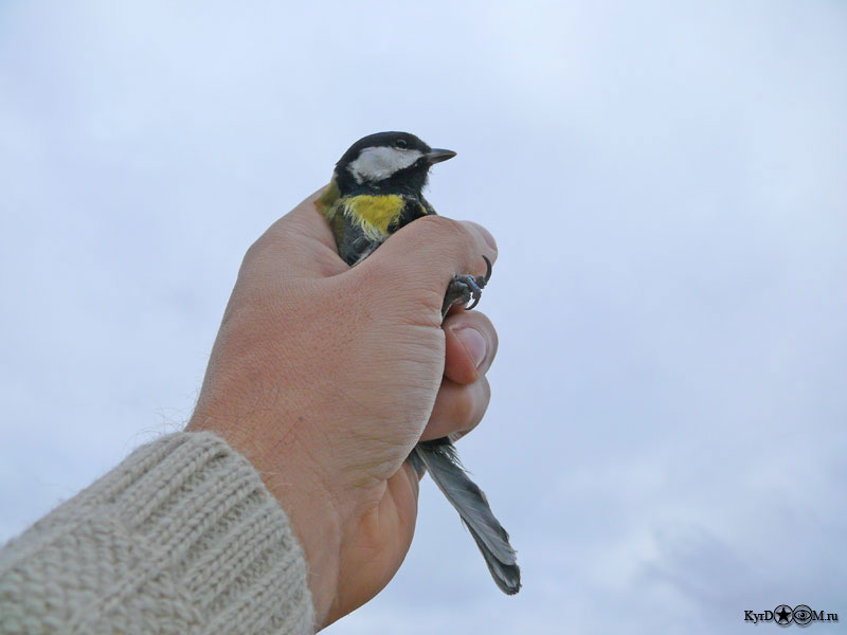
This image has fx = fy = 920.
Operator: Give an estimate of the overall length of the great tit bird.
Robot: Approximately 13.3 cm.
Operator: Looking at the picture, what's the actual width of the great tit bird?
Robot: Approximately 3.9 cm.
